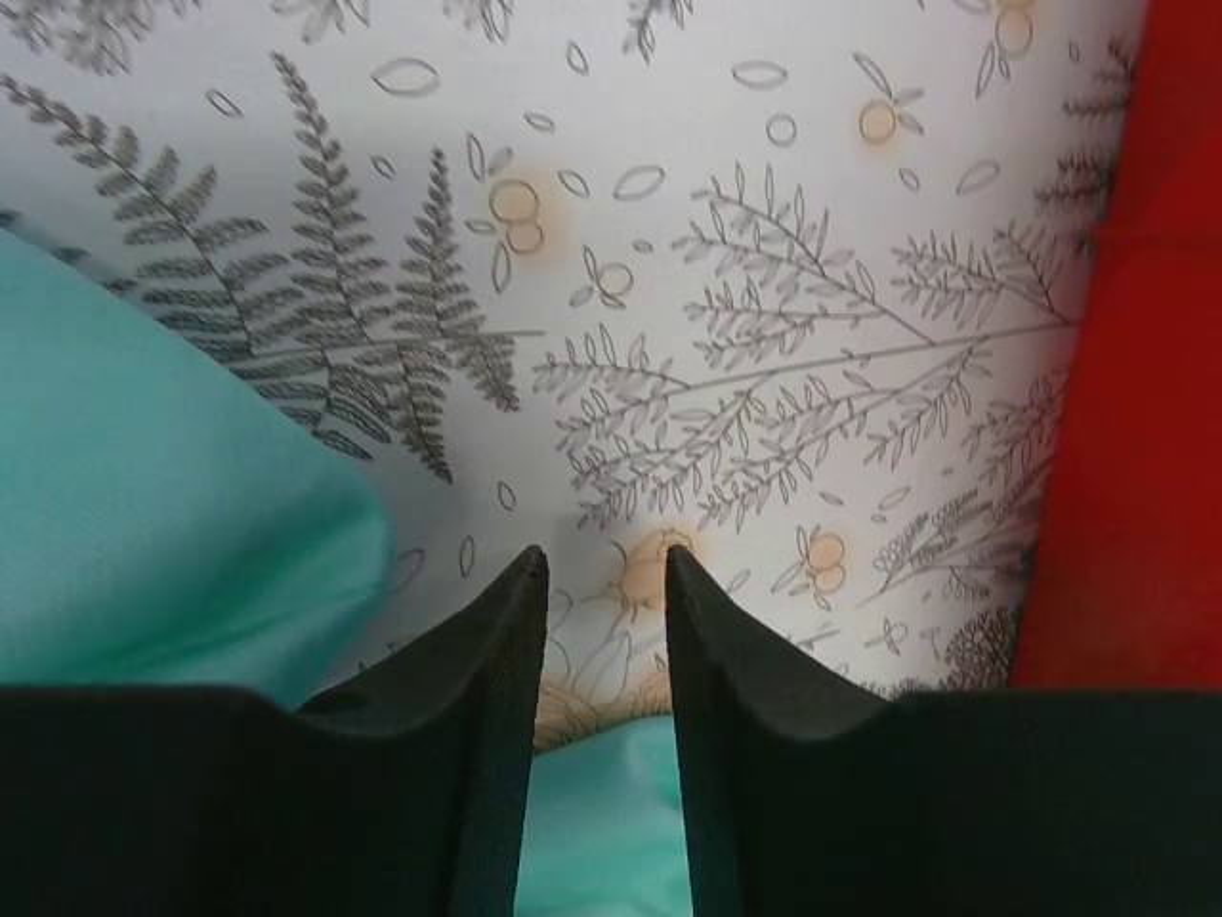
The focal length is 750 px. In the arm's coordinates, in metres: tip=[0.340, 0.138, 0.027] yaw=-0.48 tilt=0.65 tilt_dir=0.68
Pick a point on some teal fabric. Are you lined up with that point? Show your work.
Teal fabric: at (188, 539)
Where the gripper would land if lowered vertically: (586, 536)
Gap right in the image ≈ -0.070 m
Gap up in the image ≈ 0.018 m
Image right, in the arm's axes = (cos(yaw), sin(yaw)) = (cos(-0.48), sin(-0.48)) = (0.887, -0.462)
Image up, in the arm's axes = (-sin(yaw), cos(yaw)) = (0.462, 0.887)
Move = gap right * image right + gap up * image up = -0.070 * (0.887, -0.462) + 0.018 * (0.462, 0.887) = (-0.054, 0.048) m
New position = tip + move = (0.340, 0.138) + (-0.054, 0.048) = (0.286, 0.186) m
Length of the move = sqrt((-0.054)^2 + 0.048^2) = 0.072 m
Lined up (within 0.02 m)? 0.072 >= 0.02, so no
